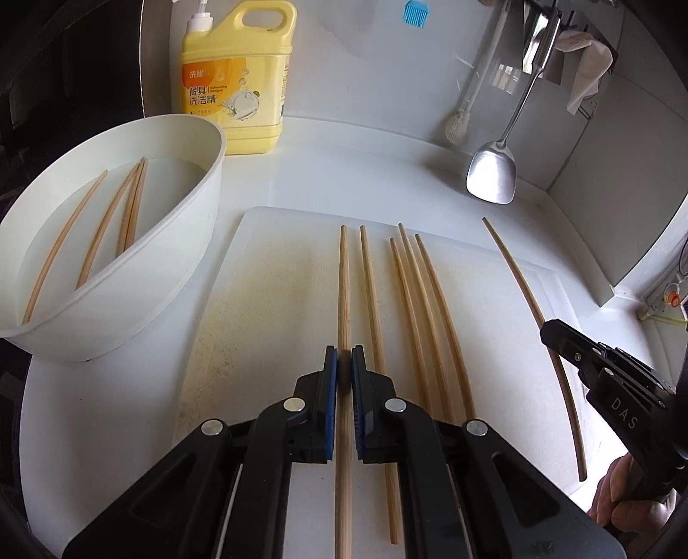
Need depth of the white basin at 180,240 from the camera.
[1] 0.136 m [2] 0.432 m [3] 0.242 m
Answer: [1] 0.136 m
Need depth of the white cutting board at 267,275 from the camera.
[1] 0.369 m [2] 0.188 m [3] 0.724 m [4] 1.421 m
Answer: [2] 0.188 m
Need depth of the spot at pixel 352,288 from the camera.
[1] 0.330 m [2] 0.195 m [3] 0.115 m
Answer: [2] 0.195 m
Need depth of the spot at pixel 479,165 from the camera.
[1] 0.323 m [2] 0.750 m [3] 1.143 m [4] 0.493 m
Answer: [1] 0.323 m
Need depth of the spot at pixel 392,351 from the camera.
[1] 0.102 m [2] 0.061 m [3] 0.037 m [4] 0.170 m
Answer: [4] 0.170 m
